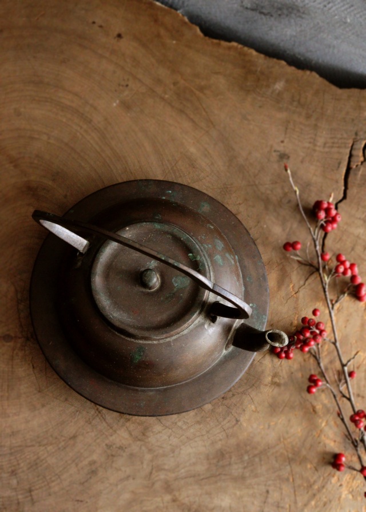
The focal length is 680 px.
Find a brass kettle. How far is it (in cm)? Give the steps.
Position in the image: (150, 298)
Edge pixels: (42, 248), (285, 344)
Span in pixels = √((285 − 42)² + (344 − 248)²) = 261 px
Real span ≈ 21.9 cm
Distance from the camera = focal length × real span ÷ span in pixels = 680 × 21.9 ÷ 261 = 57.1 cm
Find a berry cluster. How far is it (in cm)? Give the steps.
Position in the image: (303, 337)
Edge pixels: (278, 358), (321, 321)
Span in pixels = √((321 − 278)² + (358 − 321)²) = 57 px
Real span ≈ 5.2 cm
Distance from the camera = focal length × real span ÷ span in pixels = 680 × 5.2 ÷ 57 = 62.0 cm
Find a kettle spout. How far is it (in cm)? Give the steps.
Position in the image: (258, 338)
Edge pixels: (233, 338), (287, 339)
Span in pixels = √((287 − 233)² + (339 − 338)²) = 54 px
Real span ≈ 4.5 cm
Distance from the camera = focal length × real span ÷ span in pixels = 680 × 4.5 ÷ 54 = 56.7 cm
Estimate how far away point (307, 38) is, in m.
0.757
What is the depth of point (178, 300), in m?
0.550
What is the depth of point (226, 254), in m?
0.590
